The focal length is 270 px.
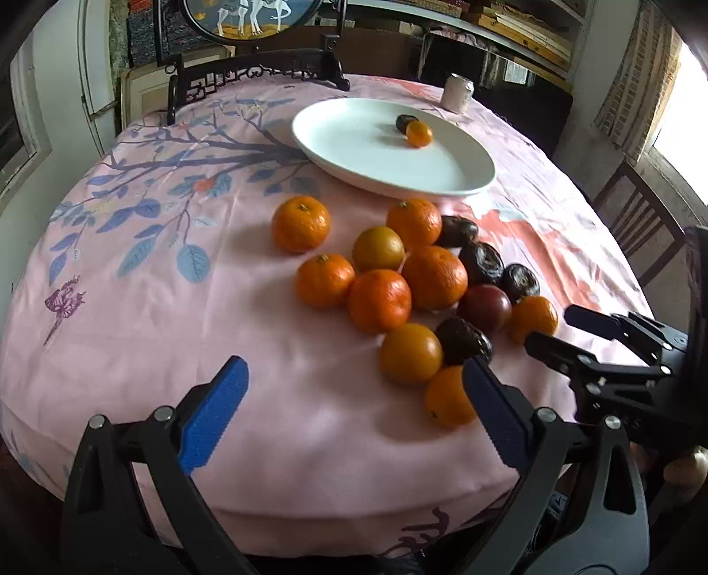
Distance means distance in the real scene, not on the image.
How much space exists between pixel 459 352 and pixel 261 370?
11.6 cm

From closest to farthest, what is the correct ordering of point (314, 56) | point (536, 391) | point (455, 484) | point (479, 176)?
point (455, 484) → point (536, 391) → point (479, 176) → point (314, 56)

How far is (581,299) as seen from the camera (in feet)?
0.710

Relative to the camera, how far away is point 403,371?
13.8 cm

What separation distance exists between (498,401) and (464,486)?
0.286 ft

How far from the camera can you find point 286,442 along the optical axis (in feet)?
0.407

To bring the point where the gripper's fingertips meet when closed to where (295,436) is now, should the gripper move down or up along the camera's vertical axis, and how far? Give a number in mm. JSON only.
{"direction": "down", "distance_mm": 49}

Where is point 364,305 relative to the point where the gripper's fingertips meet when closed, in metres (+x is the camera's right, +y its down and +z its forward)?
(0.006, -0.021, 0.023)

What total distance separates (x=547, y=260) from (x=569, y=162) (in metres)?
1.542

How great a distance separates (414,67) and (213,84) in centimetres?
97.9

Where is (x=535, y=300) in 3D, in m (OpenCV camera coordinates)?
(0.136, 0.015, 0.171)

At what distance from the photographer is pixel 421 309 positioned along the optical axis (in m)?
0.184

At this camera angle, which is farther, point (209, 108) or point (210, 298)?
point (209, 108)

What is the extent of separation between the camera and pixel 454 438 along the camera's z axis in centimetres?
13.4

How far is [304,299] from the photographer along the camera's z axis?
0.168m

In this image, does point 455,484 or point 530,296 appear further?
point 530,296

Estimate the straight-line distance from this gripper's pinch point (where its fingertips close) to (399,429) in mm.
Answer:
56

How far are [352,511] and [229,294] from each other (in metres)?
0.157

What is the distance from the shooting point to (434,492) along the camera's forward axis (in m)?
0.113

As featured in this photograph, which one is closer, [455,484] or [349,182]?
[455,484]

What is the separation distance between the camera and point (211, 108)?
38.1 centimetres

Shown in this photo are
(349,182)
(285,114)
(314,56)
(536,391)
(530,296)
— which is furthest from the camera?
(314,56)

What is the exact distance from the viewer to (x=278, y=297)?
0.180 m

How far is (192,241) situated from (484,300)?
22.8 centimetres

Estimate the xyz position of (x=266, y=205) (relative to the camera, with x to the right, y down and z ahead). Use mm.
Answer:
(-80, -68, 232)

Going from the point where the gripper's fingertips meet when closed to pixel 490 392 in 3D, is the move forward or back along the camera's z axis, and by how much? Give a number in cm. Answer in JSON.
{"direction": "back", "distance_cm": 4.6}

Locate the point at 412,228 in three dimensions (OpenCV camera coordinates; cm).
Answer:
(4.3, -4.0, 19.9)
